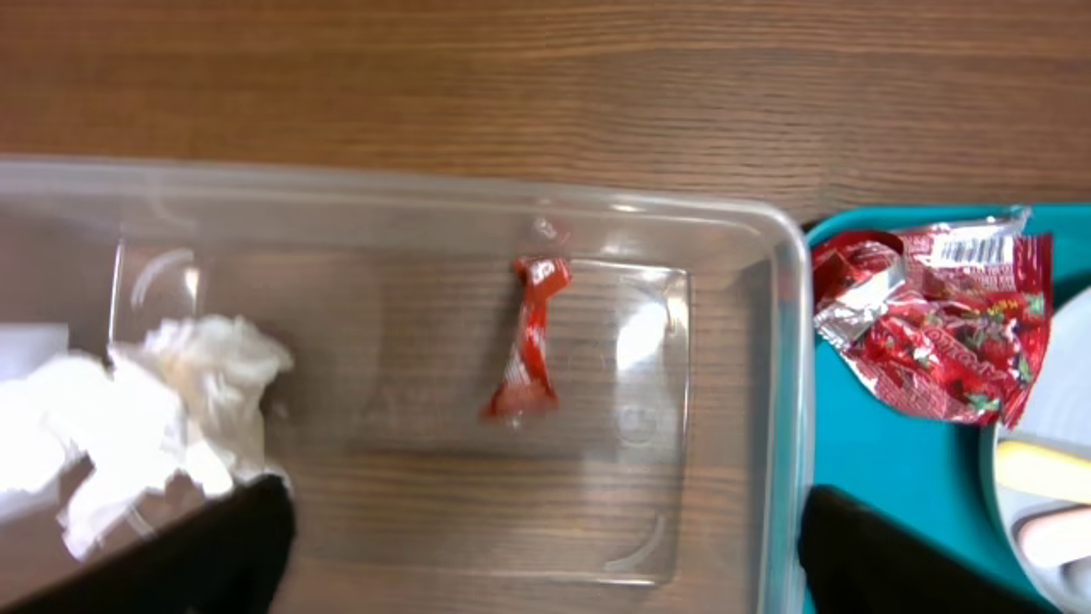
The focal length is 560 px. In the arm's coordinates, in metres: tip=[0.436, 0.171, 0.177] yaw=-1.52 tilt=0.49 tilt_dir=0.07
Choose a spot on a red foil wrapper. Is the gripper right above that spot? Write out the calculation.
Red foil wrapper: pixel (524, 398)
Going straight down, the gripper lands at: (548, 388)
Offset right in the image ≈ -0.012 m
Offset up in the image ≈ -0.005 m
Image right, in the arm's axes = (cos(yaw), sin(yaw)) = (cos(-1.52), sin(-1.52)) = (0.051, -0.999)
Image up, in the arm's axes = (-sin(yaw), cos(yaw)) = (0.999, 0.051)
Move = offset right × image right + offset up × image up = -0.012 × (0.051, -0.999) + (-0.005) × (0.999, 0.051) = (-0.006, 0.012) m
Goal = tip + move = (0.436, 0.171) + (-0.006, 0.012) = (0.430, 0.183) m
Distance to move = √((-0.006)² + 0.012²) = 0.013 m
Lined up (within 0.02 m)? 0.013 < 0.02, so yes
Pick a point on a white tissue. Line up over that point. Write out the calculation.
White tissue: pixel (161, 417)
Going straight down, the gripper lands at: (548, 388)
Offset right in the image ≈ -0.157 m
Offset up in the image ≈ -0.008 m
Image right, in the arm's axes = (cos(yaw), sin(yaw)) = (cos(-1.52), sin(-1.52)) = (0.051, -0.999)
Image up, in the arm's axes = (-sin(yaw), cos(yaw)) = (0.999, 0.051)
Move = offset right × image right + offset up × image up = -0.157 × (0.051, -0.999) + (-0.008) × (0.999, 0.051) = (-0.016, 0.156) m
Goal = tip + move = (0.436, 0.171) + (-0.016, 0.156) = (0.420, 0.327) m
Distance to move = √((-0.016)² + 0.156²) = 0.157 m
Lined up before the move (within 0.02 m)? 0.157 ≥ 0.02, so no
